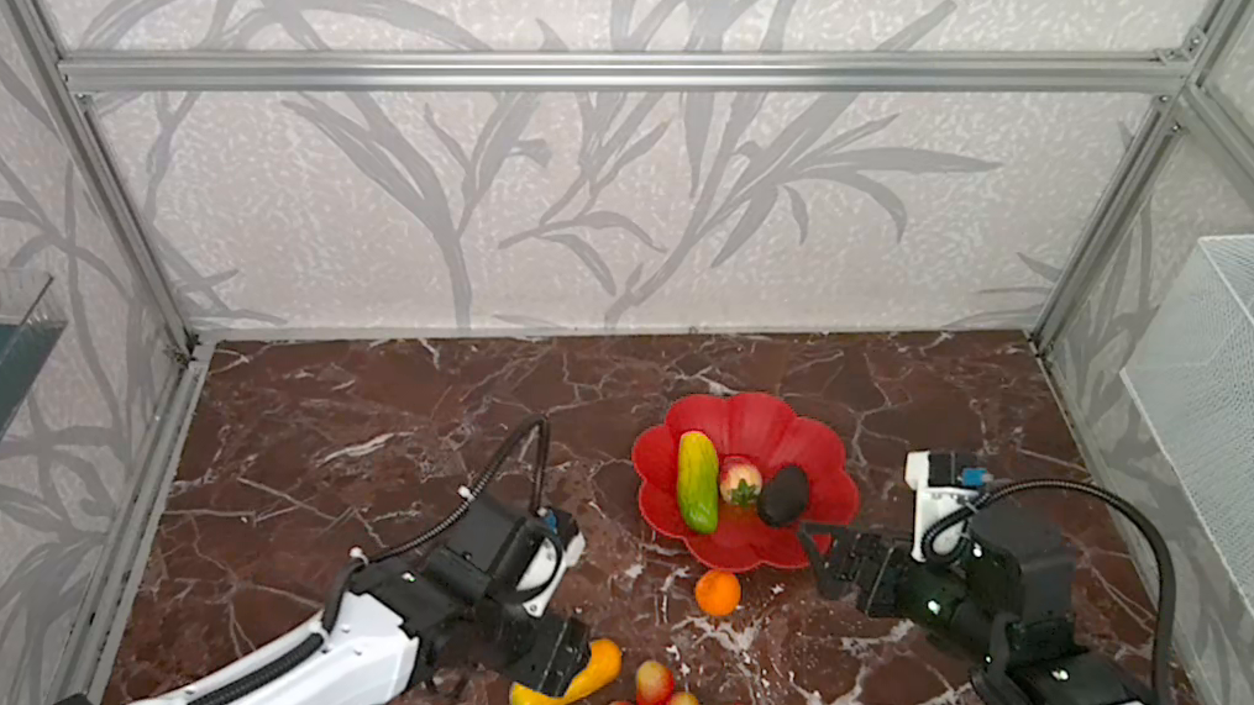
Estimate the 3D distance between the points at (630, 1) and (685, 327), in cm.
47.3
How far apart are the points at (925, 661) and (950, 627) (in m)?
0.276
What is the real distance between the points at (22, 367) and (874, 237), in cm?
96.1
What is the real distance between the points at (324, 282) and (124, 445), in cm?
32.5
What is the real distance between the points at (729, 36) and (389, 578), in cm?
68.1
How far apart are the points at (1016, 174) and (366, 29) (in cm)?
77.4
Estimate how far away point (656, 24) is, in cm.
95.1
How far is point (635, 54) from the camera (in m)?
0.973
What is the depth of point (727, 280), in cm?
122.5
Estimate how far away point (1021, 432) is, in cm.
114.0
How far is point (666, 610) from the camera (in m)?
0.983
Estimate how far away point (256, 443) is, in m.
1.130
